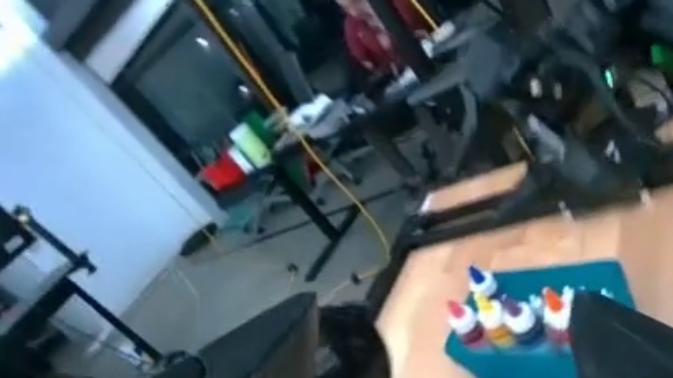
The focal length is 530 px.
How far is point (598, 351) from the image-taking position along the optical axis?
0.270ft

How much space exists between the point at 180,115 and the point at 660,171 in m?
4.84

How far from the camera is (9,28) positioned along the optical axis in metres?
4.78

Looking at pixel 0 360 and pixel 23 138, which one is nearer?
pixel 0 360

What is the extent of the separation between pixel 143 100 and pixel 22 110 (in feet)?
3.15

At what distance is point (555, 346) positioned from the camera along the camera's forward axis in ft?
1.58

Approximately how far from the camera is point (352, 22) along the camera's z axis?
3.20 m

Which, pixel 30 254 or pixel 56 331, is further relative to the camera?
pixel 56 331

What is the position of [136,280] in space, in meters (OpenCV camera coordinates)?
(-1.811, 0.847, 4.968)

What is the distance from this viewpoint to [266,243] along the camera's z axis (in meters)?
4.36

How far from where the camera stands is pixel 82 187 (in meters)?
4.88

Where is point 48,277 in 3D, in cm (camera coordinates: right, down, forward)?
(-162.8, 50.9, 312.5)

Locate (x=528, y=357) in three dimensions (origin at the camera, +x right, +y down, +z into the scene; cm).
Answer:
(18.9, 16.6, 49.7)

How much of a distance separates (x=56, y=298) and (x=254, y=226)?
1.85 meters

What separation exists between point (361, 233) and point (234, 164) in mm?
909

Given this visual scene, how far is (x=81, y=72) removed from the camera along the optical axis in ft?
16.71

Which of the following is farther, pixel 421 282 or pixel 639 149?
pixel 421 282

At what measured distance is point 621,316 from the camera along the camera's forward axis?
0.09 meters

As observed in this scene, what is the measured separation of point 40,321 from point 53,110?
2479mm

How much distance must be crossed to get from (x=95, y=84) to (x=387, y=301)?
4.99 meters

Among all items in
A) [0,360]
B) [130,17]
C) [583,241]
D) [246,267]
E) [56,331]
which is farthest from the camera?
[130,17]

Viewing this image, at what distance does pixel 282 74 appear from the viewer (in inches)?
160.08

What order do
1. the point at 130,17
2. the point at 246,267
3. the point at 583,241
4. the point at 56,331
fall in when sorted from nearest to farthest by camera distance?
the point at 583,241, the point at 56,331, the point at 246,267, the point at 130,17
